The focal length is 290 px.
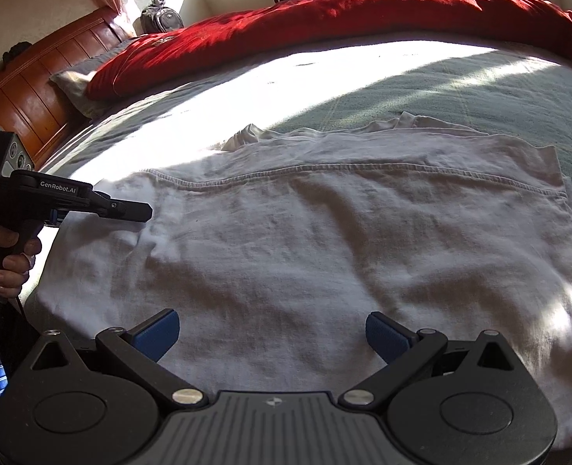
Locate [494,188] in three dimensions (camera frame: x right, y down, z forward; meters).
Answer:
(0.153, -0.034, 0.172)

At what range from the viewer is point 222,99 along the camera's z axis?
0.491 metres

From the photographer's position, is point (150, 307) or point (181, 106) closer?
point (150, 307)

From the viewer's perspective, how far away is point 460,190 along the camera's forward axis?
18.0cm

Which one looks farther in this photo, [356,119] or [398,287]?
[356,119]

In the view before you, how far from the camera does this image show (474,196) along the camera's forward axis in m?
0.173

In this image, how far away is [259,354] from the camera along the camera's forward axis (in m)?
0.158

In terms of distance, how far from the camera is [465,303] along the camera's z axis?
13.3 cm

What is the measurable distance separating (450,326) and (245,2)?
2.680 m

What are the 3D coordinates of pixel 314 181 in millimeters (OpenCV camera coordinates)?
(22, -40, 224)

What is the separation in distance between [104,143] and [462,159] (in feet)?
2.423

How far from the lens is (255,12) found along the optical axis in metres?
0.903

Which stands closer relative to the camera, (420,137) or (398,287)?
(398,287)

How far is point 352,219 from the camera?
19.3 centimetres

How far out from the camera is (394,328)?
0.105 m

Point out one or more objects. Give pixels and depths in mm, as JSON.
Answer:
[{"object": "red duvet", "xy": [323, 21], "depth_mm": 566}, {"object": "white T-shirt", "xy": [303, 231], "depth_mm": 201}]

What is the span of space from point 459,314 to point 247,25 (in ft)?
2.751

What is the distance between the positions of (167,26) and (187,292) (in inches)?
80.10
